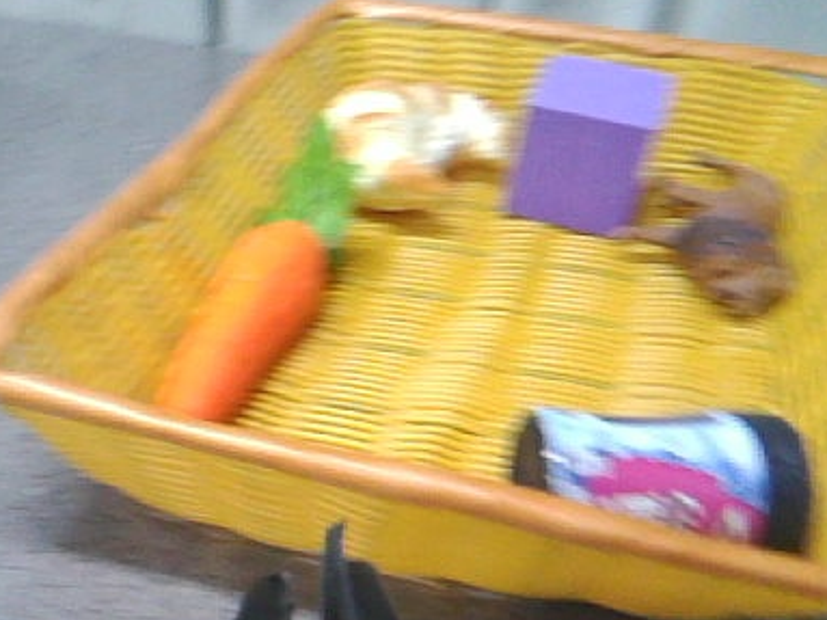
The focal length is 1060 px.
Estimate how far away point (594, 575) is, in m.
0.284
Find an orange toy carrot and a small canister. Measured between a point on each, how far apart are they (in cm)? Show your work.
Orange toy carrot: at (266, 288), depth ≈ 40.5 cm
Small canister: at (717, 472), depth ≈ 30.0 cm
Gap in the image plane ≈ 14.2 cm
Depth gap = 40.5 − 30.0 = 10.5 cm
Straight-line distance = √(gap in the image plane² + depth gap²) = √(14.2² + 10.5²) = 17.7 cm
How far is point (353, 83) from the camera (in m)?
0.580
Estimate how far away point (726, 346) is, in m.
0.443
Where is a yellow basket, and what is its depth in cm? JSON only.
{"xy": [467, 318], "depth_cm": 45.5}
